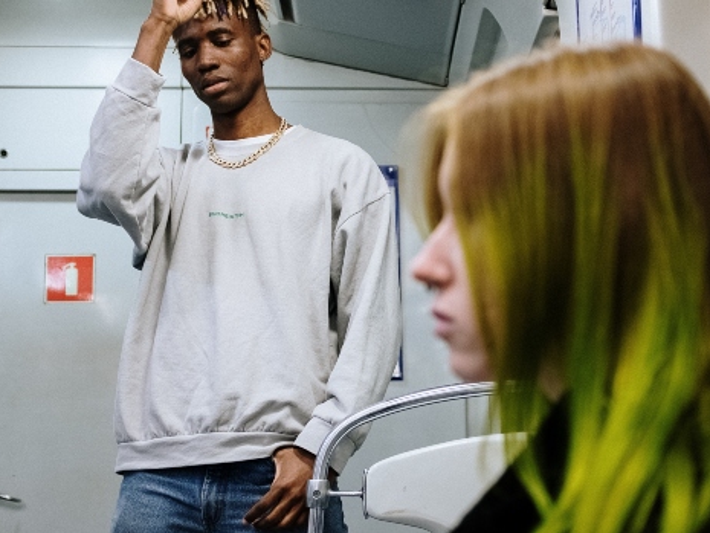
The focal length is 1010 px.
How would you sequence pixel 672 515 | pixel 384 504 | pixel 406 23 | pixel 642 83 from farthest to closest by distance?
1. pixel 406 23
2. pixel 384 504
3. pixel 642 83
4. pixel 672 515

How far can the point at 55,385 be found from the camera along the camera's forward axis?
3.42 meters

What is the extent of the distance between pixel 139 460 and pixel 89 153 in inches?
19.6

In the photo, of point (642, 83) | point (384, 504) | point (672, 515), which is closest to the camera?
point (672, 515)

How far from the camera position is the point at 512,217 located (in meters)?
0.58

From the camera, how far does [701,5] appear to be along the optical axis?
1.27 meters

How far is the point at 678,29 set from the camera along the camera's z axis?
1.26 metres

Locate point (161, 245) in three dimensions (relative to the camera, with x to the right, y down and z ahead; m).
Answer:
(-0.32, -0.04, 1.71)

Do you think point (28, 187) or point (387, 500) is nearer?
point (387, 500)

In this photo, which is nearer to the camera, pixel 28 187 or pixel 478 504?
pixel 478 504

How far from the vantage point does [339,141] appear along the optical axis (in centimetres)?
182

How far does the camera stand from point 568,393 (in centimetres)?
59

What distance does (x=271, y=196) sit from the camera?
5.57ft

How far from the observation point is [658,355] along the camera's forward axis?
0.55 meters

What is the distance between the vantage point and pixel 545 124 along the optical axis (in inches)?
23.3

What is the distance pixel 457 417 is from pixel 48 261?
1.47m

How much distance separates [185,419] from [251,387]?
0.36 ft

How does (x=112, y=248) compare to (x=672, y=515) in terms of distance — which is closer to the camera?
(x=672, y=515)

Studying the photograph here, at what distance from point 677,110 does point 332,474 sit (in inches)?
42.3

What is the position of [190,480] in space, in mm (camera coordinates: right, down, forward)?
(-245, 319, 1533)

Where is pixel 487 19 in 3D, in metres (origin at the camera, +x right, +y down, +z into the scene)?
(0.36, -0.68, 2.76)

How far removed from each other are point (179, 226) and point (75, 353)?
1.88 meters

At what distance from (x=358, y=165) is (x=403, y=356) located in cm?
170
